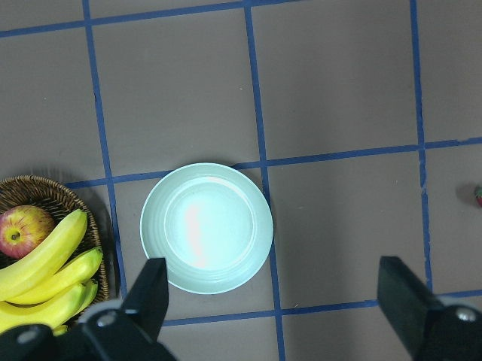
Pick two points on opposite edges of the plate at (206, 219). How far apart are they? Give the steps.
Actual size ≈ 19.6 cm
Edge pixels: (163, 177), (251, 277)
Size in the image = √((251 − 163)² + (277 − 177)²) = 133 px
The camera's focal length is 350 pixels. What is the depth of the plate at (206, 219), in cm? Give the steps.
Depth = focal length × actual size / size in the image = 350 × 19.6 / 133 = 51.6 cm
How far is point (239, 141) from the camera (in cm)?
52.9
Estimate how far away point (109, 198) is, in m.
0.539
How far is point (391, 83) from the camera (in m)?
0.519
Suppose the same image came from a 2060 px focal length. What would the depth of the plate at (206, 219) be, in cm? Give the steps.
Depth = focal length × actual size / size in the image = 2060 × 19.6 / 133 = 303.6 cm
